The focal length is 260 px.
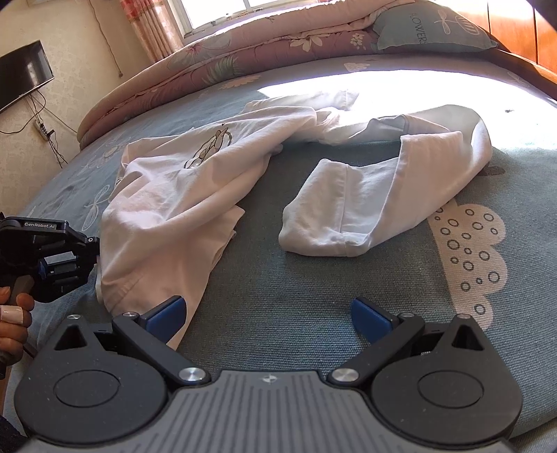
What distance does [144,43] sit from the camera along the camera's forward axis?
1.836 meters

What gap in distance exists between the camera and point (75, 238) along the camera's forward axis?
7.76 inches

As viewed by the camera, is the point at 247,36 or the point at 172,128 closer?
the point at 172,128

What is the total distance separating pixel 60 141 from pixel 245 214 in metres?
2.121

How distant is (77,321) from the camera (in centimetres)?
7.4

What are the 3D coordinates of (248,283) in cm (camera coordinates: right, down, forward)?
(-1.6, 3.1, 18.6)

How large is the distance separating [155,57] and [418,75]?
262.7 cm

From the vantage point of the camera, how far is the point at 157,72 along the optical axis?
0.891 meters

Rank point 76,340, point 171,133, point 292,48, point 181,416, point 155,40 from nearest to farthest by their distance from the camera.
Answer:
point 181,416, point 76,340, point 171,133, point 292,48, point 155,40

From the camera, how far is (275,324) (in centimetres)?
15.8

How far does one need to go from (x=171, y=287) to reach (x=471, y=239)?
0.731 feet

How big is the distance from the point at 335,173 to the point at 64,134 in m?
2.223

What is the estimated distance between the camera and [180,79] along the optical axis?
89.4 centimetres

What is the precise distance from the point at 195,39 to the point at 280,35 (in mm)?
1883

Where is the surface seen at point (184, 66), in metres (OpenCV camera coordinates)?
(-0.359, -0.718, 0.859)

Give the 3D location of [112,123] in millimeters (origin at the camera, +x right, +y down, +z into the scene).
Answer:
(-829, -610, 1074)

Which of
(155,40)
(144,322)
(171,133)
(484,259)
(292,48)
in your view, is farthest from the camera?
(155,40)

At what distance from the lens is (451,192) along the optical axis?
0.174 metres

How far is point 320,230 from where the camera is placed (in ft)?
0.604

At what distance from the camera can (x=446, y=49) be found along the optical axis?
50.9 centimetres

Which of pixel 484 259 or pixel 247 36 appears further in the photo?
pixel 247 36

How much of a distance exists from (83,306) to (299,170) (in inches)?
11.01
